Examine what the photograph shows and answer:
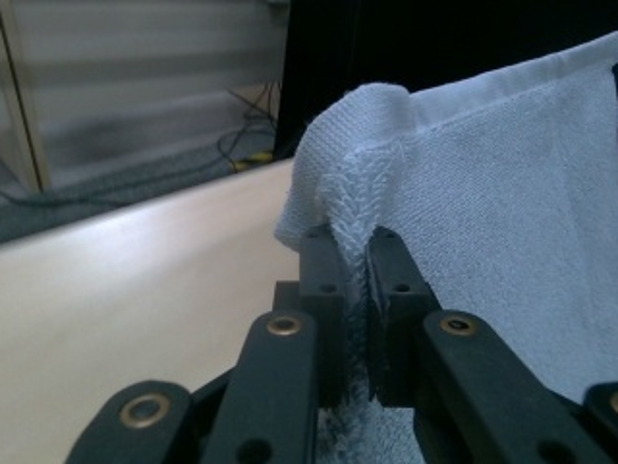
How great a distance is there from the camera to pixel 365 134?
12.7cm

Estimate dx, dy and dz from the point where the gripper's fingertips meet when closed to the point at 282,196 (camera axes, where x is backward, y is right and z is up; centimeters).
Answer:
(-38.0, -4.0, 5.0)

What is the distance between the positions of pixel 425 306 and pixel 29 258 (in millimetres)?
374

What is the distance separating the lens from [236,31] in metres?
1.726

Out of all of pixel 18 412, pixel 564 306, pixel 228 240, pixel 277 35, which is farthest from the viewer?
pixel 277 35

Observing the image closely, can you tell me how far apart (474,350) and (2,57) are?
1.454 metres

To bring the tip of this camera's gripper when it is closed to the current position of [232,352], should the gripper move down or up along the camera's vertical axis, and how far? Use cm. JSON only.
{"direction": "down", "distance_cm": 8.5}

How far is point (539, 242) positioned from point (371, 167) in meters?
0.128

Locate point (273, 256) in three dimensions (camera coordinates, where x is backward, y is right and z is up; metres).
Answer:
(-0.410, -0.035, -0.024)

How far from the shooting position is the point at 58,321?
1.015 ft

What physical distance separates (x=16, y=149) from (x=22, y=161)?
0.126ft

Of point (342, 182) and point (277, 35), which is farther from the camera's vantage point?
point (277, 35)

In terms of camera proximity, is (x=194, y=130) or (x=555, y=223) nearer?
(x=555, y=223)

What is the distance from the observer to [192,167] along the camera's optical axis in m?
1.703

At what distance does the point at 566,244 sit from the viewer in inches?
8.49

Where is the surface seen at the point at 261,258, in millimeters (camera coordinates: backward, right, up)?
(-405, -46, -25)

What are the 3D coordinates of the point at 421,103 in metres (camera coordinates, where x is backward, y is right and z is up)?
(-0.165, 0.045, 0.051)

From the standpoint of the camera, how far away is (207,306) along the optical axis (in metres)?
0.348

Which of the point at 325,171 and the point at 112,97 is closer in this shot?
the point at 325,171

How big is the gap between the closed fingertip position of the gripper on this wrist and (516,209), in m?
0.122

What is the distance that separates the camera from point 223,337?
0.327m

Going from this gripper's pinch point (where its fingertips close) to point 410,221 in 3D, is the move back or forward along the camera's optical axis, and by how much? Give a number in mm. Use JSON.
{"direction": "forward", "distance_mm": 36}

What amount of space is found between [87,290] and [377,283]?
31.9cm

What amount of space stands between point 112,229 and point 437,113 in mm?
331

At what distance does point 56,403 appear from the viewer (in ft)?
0.870

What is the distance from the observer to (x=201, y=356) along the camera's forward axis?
0.311 metres

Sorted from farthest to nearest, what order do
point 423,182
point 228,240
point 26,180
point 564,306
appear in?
point 26,180
point 228,240
point 564,306
point 423,182
